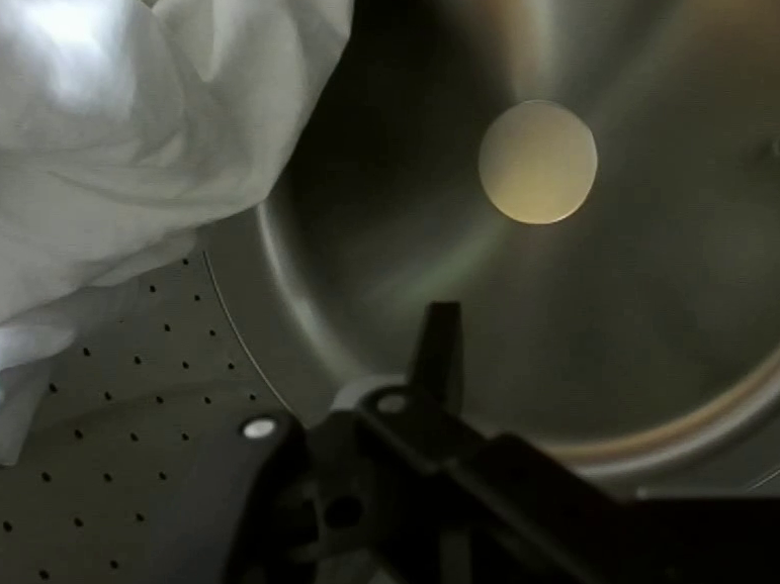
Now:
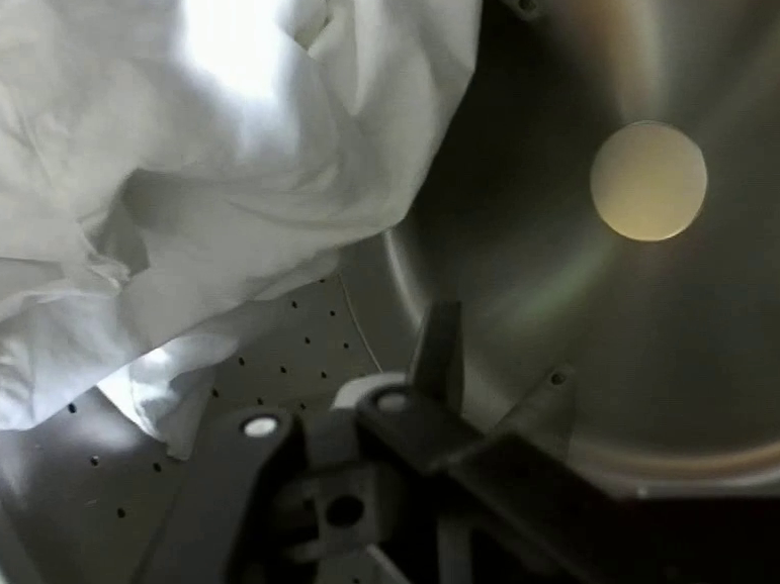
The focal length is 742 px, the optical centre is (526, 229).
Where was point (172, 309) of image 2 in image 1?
out of view
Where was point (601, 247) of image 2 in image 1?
[489, 229]
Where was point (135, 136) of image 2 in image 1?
out of view
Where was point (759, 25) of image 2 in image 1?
[651, 6]
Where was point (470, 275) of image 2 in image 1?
[352, 258]
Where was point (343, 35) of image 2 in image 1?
out of view
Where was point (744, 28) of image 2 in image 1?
[636, 9]
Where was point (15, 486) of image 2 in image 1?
out of view
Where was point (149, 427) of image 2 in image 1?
out of view
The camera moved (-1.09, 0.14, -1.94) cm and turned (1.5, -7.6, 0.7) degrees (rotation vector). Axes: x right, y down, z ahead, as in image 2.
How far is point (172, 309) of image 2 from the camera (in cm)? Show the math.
Same point in image 1: out of view, so can't triangulate
Estimated depth ≈ 33.5 cm
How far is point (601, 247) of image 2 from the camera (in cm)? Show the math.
Same point in image 1: (489, 229)
Lens distortion: small
Corrected for the turn = (489, 229) rotated by (-1.5, 7.6, -0.7) degrees = (588, 248)
Shift in x = 588 − 601 = -13 px
Pixels from centre = 588 − 526 = 62 px
Depth = (focal length × move right − pixels from centre × move ahead) ÷ shift = (742 × (-1.09) − 62 × (-1.94)) ÷ (-13) = (-808.78 − (-120.28)) ÷ (-13) = -688.5 ÷ (-13) = 53.0 cm
